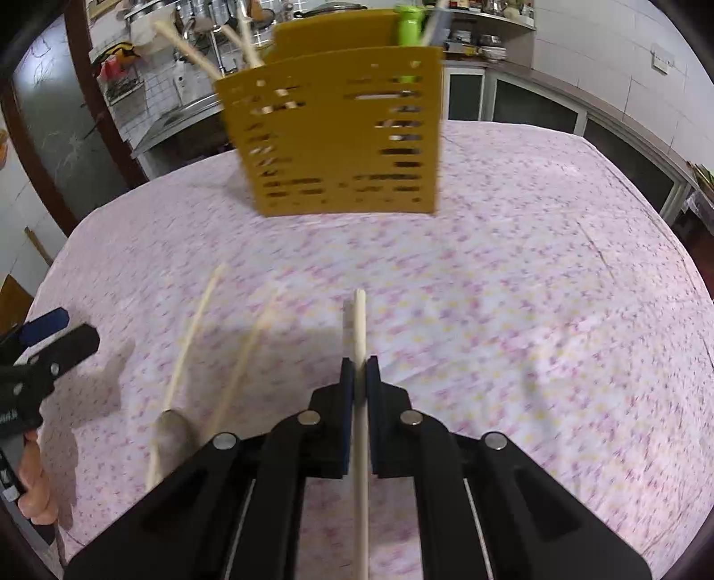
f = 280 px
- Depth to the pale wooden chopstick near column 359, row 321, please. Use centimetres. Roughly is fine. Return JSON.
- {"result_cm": 14}
